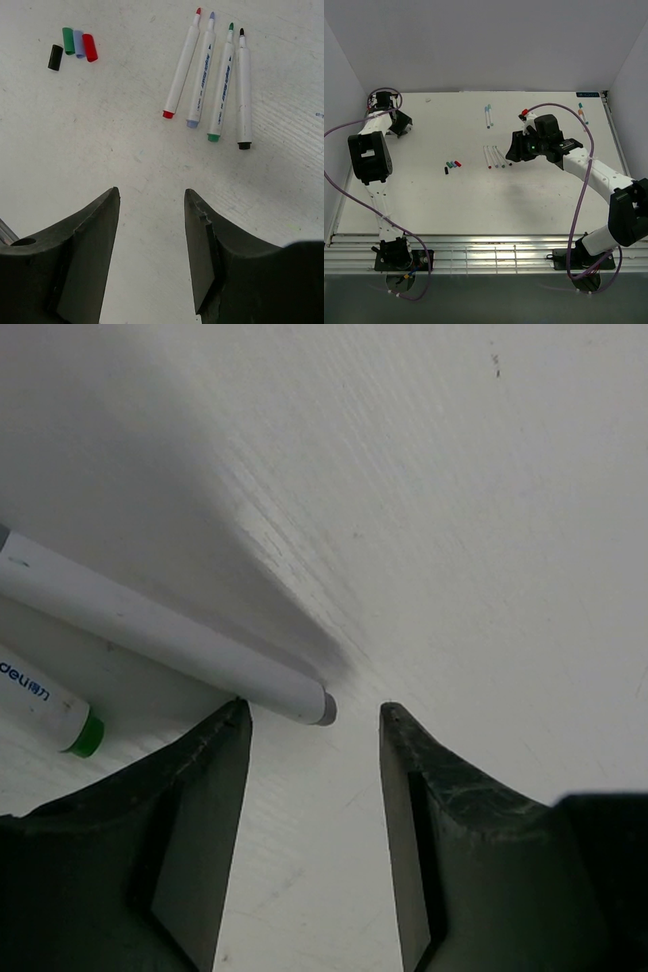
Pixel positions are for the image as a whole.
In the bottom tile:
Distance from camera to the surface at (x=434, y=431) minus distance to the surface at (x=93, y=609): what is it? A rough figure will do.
2cm
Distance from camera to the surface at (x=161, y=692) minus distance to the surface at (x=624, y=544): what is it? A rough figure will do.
-5cm
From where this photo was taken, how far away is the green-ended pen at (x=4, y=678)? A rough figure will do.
11cm
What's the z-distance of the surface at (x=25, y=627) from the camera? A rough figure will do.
12cm
